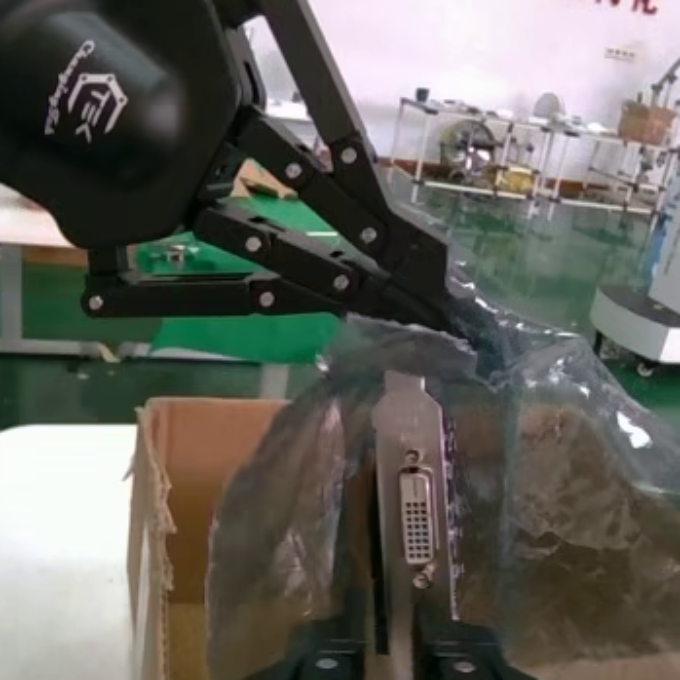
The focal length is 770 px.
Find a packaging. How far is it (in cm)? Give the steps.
Location: (643, 123)
Opposite edges: (619, 118), (671, 129)
Span in the image = sqrt((671 - 619)**2 + (129 - 118)**2) = 53 px
Actual span ~ 34.9 cm
Depth = focal length * actual span / span in the image = 770 * 34.9 / 53 = 507.0 cm
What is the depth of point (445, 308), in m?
0.213
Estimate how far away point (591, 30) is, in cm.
541.6
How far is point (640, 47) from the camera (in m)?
5.514
